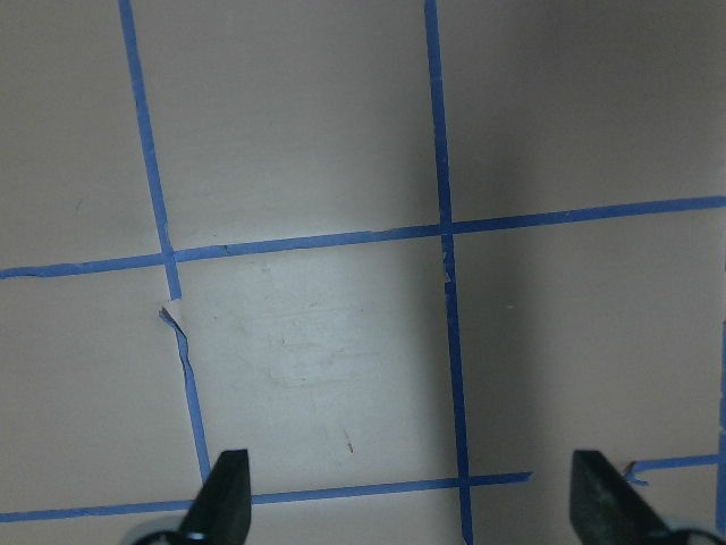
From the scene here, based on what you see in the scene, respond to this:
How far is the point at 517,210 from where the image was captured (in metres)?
0.449

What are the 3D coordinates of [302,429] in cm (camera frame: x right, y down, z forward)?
(-5.9, 14.4, 49.0)

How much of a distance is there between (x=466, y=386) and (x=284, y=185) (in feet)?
0.795

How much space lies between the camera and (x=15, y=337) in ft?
1.559

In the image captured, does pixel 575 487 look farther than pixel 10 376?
No

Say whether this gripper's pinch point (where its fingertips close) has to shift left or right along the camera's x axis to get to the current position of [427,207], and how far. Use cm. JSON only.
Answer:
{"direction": "right", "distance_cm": 4.0}

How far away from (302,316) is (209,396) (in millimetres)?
117

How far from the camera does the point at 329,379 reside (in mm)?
480

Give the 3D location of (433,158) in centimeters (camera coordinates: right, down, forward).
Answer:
(5.7, -9.7, 44.1)

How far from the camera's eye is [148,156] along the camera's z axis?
1.454ft

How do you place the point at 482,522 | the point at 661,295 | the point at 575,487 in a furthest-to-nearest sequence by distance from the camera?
the point at 482,522
the point at 661,295
the point at 575,487

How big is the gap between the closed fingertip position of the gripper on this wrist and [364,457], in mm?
354

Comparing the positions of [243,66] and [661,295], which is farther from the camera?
[661,295]

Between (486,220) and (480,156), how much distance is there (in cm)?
5.5

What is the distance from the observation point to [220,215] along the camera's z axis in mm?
452

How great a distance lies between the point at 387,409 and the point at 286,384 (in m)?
0.096

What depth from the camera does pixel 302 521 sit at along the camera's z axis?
508 mm

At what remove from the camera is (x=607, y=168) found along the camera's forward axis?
1.448 ft

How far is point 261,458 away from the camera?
0.496 metres

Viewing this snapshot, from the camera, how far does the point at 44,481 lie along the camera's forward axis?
503 mm

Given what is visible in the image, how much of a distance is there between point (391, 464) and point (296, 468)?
0.090 m

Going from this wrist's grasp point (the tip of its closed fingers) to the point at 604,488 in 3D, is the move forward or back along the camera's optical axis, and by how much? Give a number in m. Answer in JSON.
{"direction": "back", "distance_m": 0.035}

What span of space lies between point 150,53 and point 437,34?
9.18 inches

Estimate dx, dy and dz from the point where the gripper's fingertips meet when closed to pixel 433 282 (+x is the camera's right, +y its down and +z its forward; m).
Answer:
(0.047, -0.051, 0.301)

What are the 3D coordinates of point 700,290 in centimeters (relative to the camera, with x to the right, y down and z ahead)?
(29.3, 1.4, 46.0)

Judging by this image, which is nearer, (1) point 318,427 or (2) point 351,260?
(2) point 351,260

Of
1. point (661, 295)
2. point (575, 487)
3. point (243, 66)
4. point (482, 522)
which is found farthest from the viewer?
point (482, 522)
